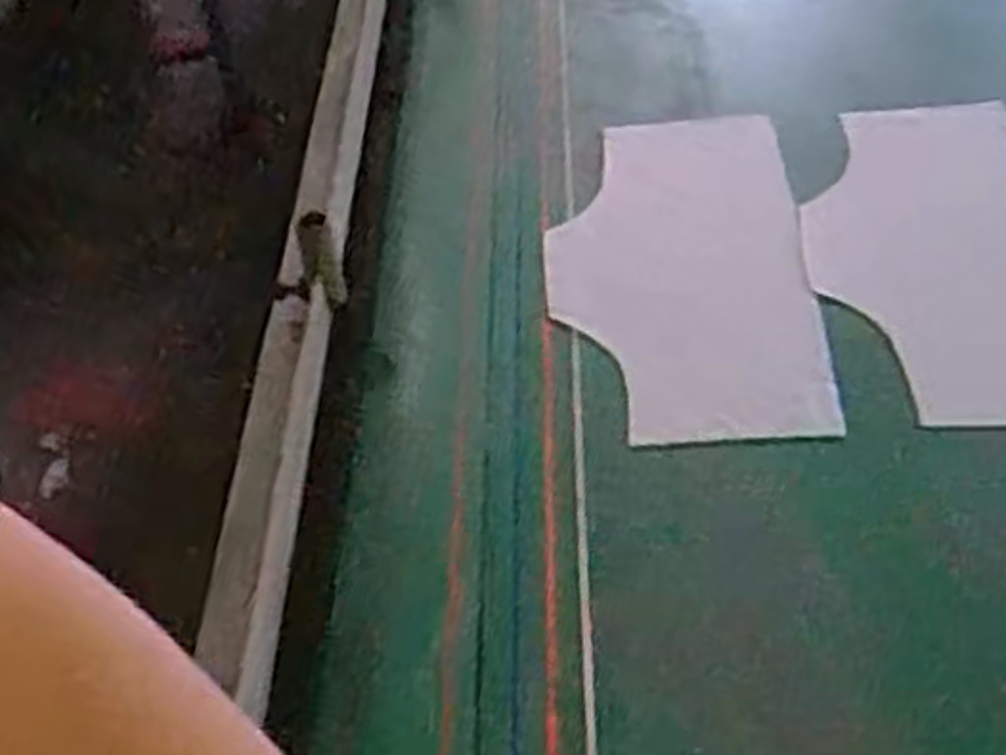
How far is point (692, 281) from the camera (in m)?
0.76
